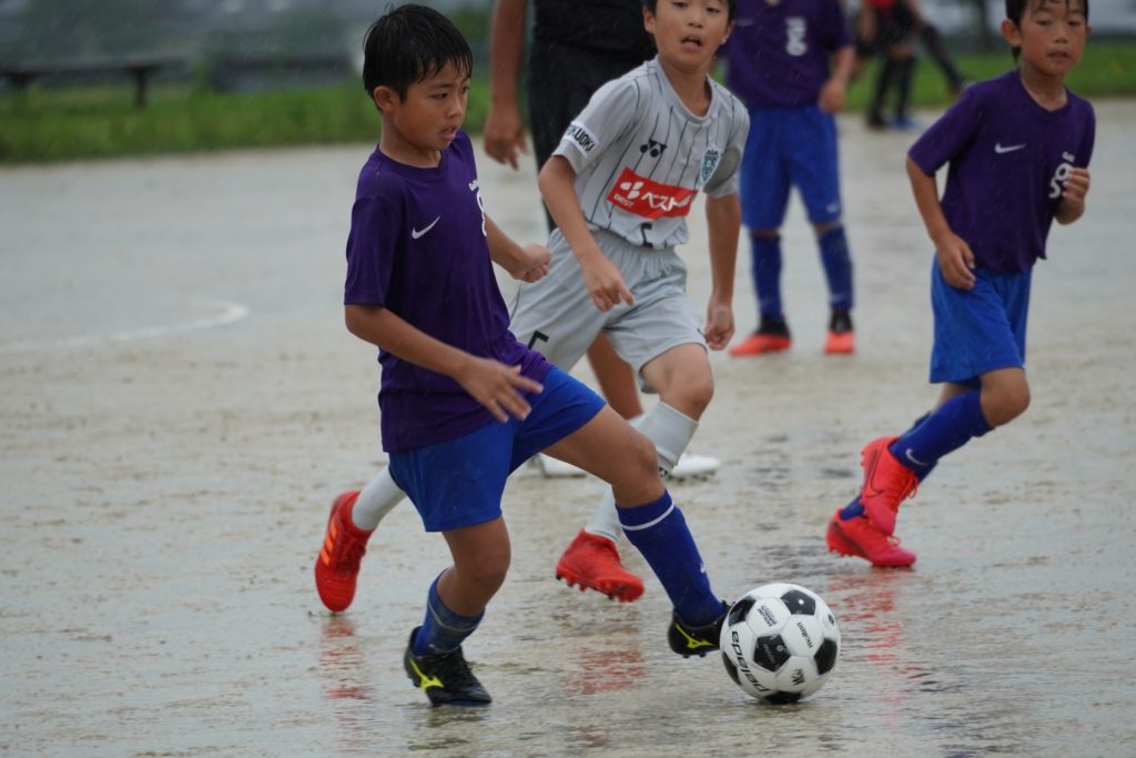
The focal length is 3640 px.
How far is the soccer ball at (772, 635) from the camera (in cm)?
831.2
